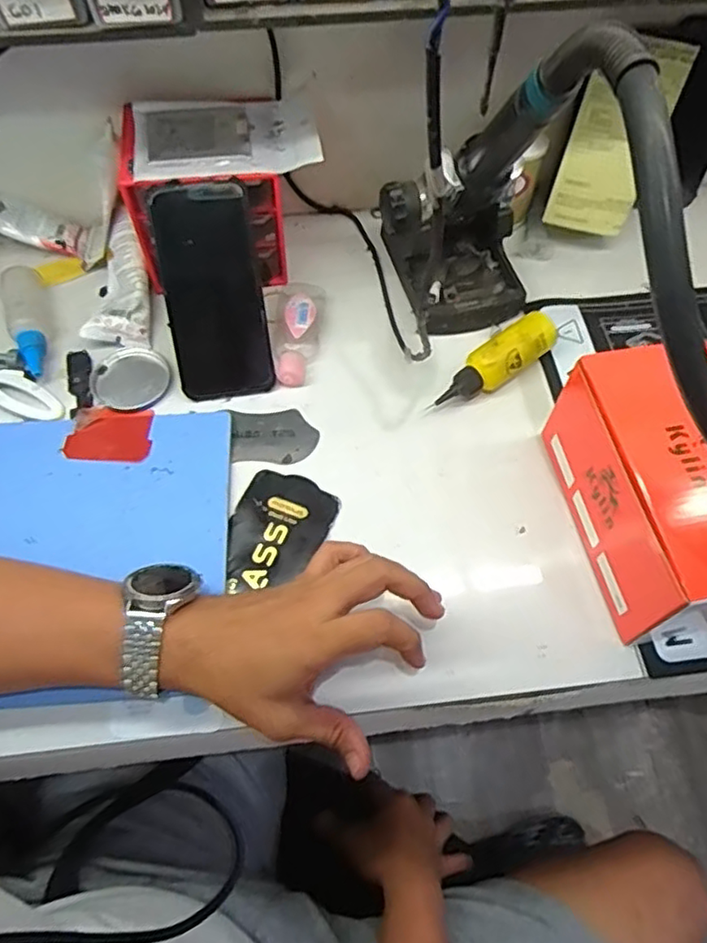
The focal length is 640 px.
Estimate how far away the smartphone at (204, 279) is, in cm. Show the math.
Edges: (194, 183), (231, 398)
True size parallel to the image plane ≈ 17.4 cm
Size in the image = √((231 − 194)² + (398 − 183)²) = 218 px
Distance = focal length × true size ÷ size in the image = 640 × 17.4 ÷ 218 = 51.1 cm
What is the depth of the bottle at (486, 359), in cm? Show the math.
Edges: (432, 407), (550, 318)
True size parallel to the image plane ≈ 12.3 cm
Size in the image = √((550 − 432)² + (407 − 318)²) = 148 px
Distance = focal length × true size ÷ size in the image = 640 × 12.3 ÷ 148 = 53.2 cm
